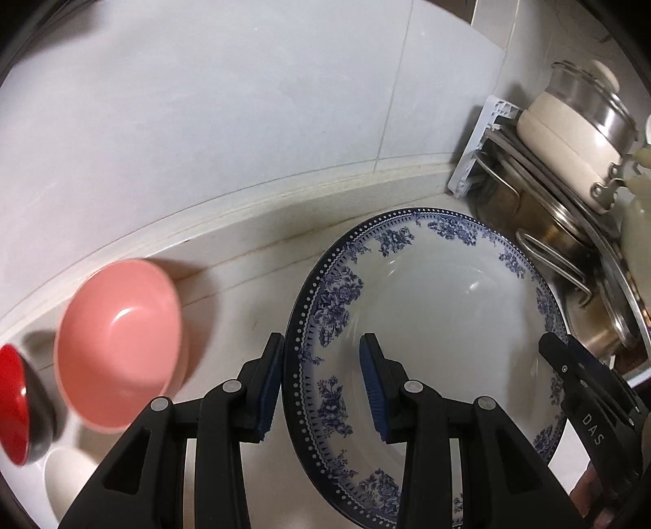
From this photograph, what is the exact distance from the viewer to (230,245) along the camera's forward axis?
21.2 centimetres

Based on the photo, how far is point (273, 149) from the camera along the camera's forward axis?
0.173 meters

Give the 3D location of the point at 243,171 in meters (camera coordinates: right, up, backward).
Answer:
(-0.062, 0.082, -0.176)

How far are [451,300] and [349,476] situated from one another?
119mm

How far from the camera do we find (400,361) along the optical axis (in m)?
0.126

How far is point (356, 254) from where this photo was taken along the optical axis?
141mm

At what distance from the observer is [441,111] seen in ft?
0.692

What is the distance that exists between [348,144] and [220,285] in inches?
6.75

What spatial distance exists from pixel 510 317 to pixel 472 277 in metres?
0.043

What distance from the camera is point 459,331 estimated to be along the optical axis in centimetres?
13.8

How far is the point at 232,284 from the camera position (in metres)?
0.212

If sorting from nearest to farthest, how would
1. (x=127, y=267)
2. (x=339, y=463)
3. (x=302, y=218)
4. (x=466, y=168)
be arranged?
(x=339, y=463) < (x=127, y=267) < (x=302, y=218) < (x=466, y=168)

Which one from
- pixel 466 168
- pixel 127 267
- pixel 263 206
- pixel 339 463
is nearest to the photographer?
pixel 339 463

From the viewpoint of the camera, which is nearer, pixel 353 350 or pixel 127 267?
pixel 353 350

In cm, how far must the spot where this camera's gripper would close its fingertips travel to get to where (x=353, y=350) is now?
1.8

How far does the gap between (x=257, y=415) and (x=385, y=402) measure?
0.041 meters

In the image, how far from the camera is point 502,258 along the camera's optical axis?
0.153m

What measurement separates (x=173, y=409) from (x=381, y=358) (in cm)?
8.0

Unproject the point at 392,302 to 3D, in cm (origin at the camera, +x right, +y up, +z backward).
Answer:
(3.9, -1.5, -13.9)

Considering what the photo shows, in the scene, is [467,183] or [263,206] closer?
[263,206]

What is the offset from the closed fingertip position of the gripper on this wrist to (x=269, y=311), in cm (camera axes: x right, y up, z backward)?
(-4.4, 0.6, -7.2)

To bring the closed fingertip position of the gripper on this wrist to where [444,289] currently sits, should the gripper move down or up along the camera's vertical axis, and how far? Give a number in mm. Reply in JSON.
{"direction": "up", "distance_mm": 26}

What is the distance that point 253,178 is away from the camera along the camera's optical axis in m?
0.187

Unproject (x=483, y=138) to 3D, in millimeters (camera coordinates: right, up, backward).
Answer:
(195, 166, -222)

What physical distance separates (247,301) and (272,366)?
124mm

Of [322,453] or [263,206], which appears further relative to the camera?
[263,206]

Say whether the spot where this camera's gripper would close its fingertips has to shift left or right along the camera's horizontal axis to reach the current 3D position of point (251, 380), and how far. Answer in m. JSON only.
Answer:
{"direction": "left", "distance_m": 0.025}
